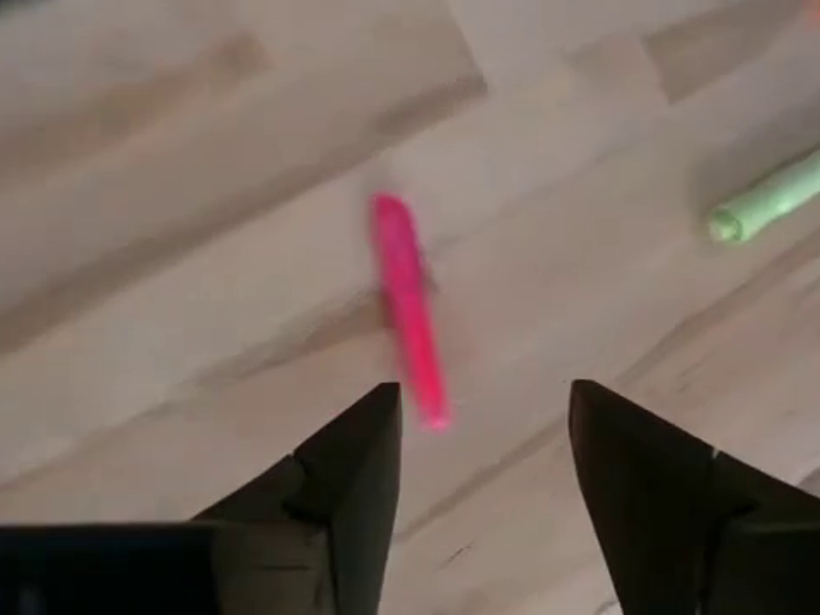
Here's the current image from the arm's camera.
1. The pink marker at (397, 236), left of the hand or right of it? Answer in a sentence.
Relative to the end effector, the pink marker at (397, 236) falls on the left.
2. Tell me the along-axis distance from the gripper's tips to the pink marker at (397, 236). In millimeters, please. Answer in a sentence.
Looking down the gripper's axis, the fingertips are behind the pink marker at (397, 236) by 111 mm.
